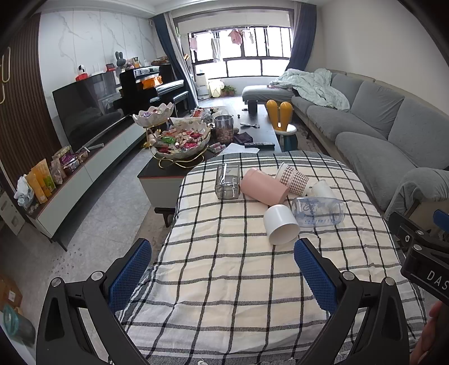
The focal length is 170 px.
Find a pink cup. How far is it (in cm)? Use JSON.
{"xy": [258, 185], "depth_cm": 41.1}
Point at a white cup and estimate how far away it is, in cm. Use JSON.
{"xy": [279, 222], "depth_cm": 31.7}
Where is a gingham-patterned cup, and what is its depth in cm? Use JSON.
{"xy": [289, 176], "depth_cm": 42.3}
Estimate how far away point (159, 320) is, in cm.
21.3
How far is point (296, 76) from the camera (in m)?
2.095
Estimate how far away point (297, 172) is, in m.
0.428
